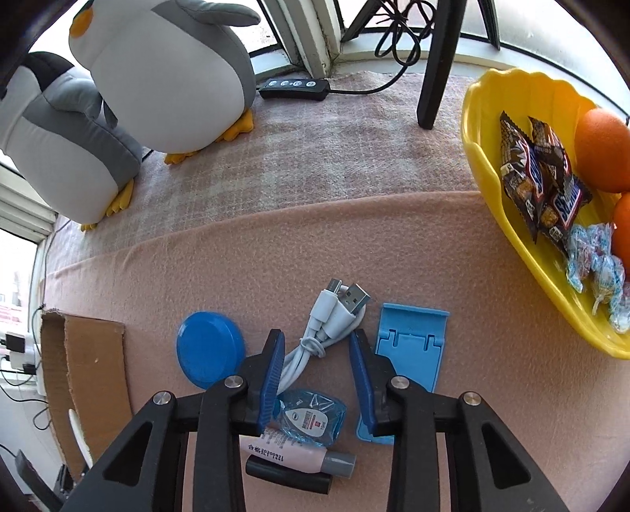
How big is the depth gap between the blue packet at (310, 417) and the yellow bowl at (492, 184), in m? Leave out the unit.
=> 0.039
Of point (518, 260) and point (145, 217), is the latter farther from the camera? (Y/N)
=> Y
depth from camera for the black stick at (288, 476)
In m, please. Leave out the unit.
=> 0.102
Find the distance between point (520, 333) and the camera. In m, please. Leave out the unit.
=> 0.100
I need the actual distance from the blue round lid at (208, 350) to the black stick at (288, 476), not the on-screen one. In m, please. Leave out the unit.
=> 0.089
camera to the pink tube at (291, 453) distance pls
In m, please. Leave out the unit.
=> 0.101
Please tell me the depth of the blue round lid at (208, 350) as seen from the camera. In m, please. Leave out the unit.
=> 0.130
